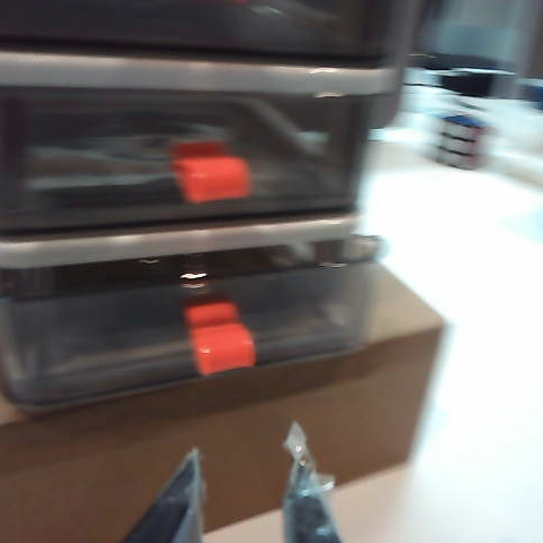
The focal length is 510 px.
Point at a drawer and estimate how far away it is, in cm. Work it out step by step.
Position in the image: (175, 329)
Endpoints: (170, 257), (180, 382)
Apparent span = √((180 - 170)² + (382 - 257)²) = 125 px
Physical span ≈ 4.6 cm
Distance = focal length × physical span / apparent span = 510 × 4.6 / 125 = 18.8 cm
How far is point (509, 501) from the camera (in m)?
0.262
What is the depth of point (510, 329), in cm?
39.9
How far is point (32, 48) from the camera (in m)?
0.136
